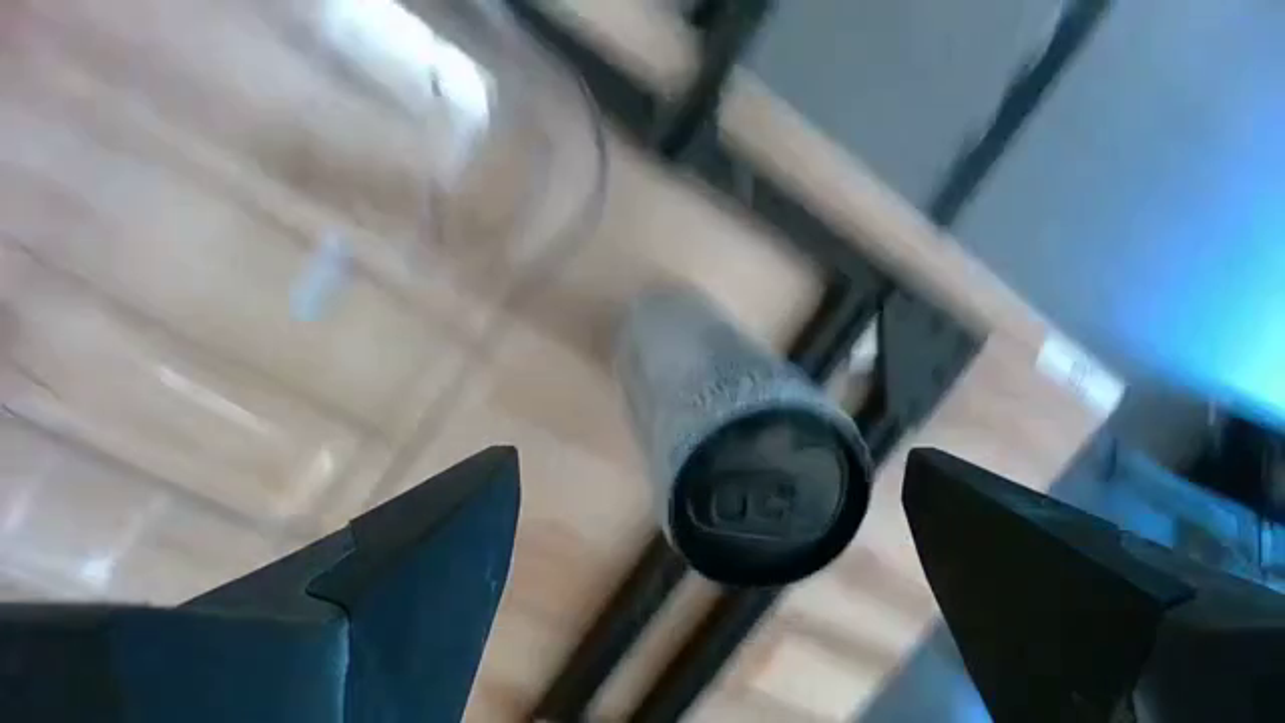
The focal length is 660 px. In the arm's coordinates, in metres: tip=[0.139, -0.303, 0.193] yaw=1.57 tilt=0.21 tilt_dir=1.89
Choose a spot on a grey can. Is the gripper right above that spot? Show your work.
Grey can: at (741, 460)
Where the gripper would land: (589, 279)
Gap right in the image: about 0.021 m
Gap up in the image: about -0.021 m
Image right, in the arm's axes = (cos(yaw), sin(yaw)) = (cos(1.57), sin(1.57)) = (0.001, 1.000)
Image up, in the arm's axes = (-sin(yaw), cos(yaw)) = (-1.000, 0.001)
Move = gap right * image right + gap up * image up = 0.021 * (0.001, 1.000) + (-0.021) * (-1.000, 0.001) = (0.021, 0.021) m
New position = tip + move = (0.139, -0.303) + (0.021, 0.021) = (0.160, -0.282) m
Distance to move = sqrt(0.021^2 + 0.021^2) = 0.030 m
Lined up (within 0.02 m)? 0.030 >= 0.02, so no
